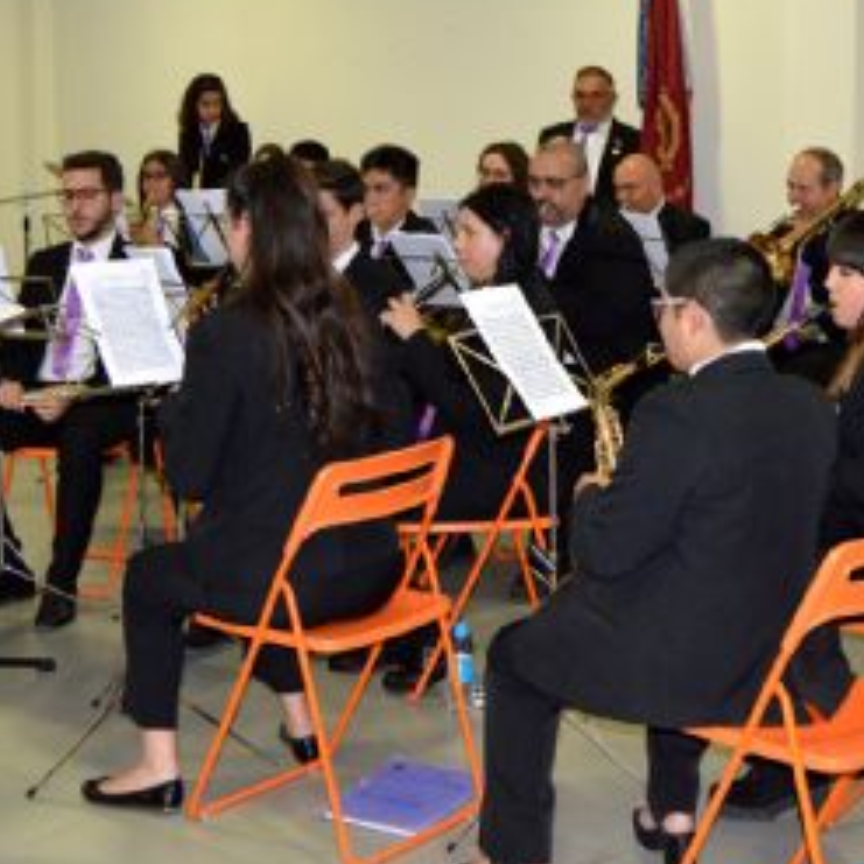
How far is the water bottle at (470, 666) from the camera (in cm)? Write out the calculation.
Edge pixels: (460, 620), (474, 712)
Physical span ~ 23.1 cm
Span in pixels = sqrt((474 - 460)**2 + (712 - 620)**2) = 93 px
Focal length ~ 1770 px
Distance = focal length * physical span / span in pixels = 1770 * 23.1 / 93 = 439.6 cm
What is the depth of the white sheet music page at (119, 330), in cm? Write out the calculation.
Edge pixels: (110, 259), (152, 387)
Physical span ~ 29.6 cm
Span in pixels = sqrt((152 - 110)**2 + (387 - 259)**2) = 135 px
Distance = focal length * physical span / span in pixels = 1770 * 29.6 / 135 = 388.1 cm
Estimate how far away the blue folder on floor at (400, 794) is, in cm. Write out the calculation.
Edge pixels: (342, 797), (473, 797)
Physical span ~ 27.5 cm
Span in pixels = 473 - 342 = 131 px
Distance = focal length * physical span / span in pixels = 1770 * 27.5 / 131 = 371.6 cm
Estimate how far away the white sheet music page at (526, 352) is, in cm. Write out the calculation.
Edge pixels: (483, 286), (564, 417)
Physical span ~ 32.7 cm
Span in pixels = sqrt((564 - 483)**2 + (417 - 286)**2) = 154 px
Distance = focal length * physical span / span in pixels = 1770 * 32.7 / 154 = 375.8 cm
